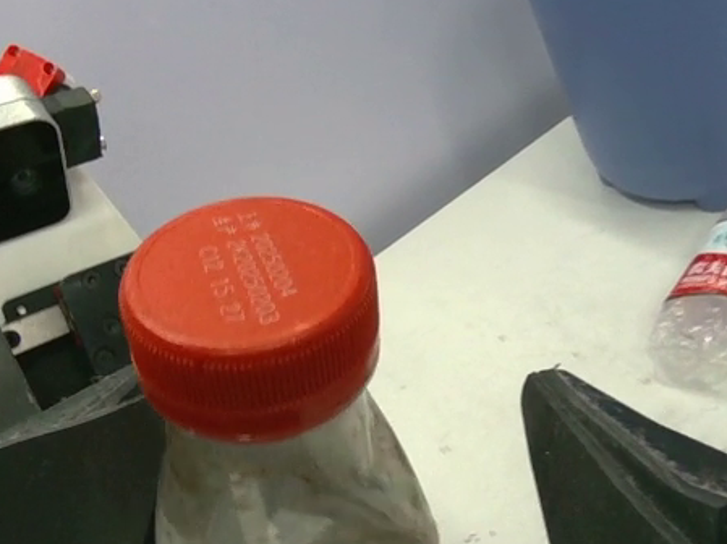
Suppose the red cap at <246, 280> moved straight down the image without any sideways drift. Would it end up in the right half of the frame? No.
Viewed in portrait after a clockwise quarter-turn, does the red cap at <246, 280> lie toward the bottom or top? Top.
